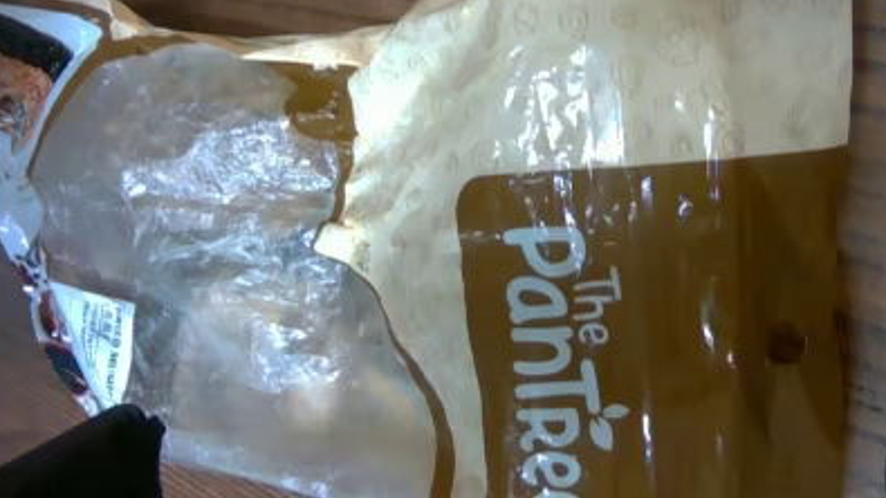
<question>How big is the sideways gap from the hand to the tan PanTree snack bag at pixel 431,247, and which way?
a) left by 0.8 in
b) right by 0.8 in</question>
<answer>a) left by 0.8 in</answer>
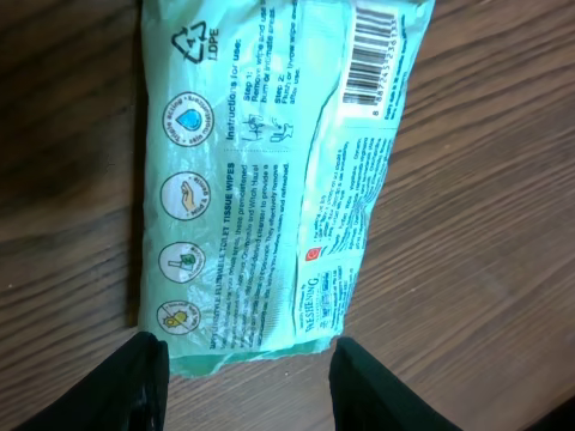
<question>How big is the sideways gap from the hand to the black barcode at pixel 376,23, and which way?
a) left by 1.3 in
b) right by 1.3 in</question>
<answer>b) right by 1.3 in</answer>
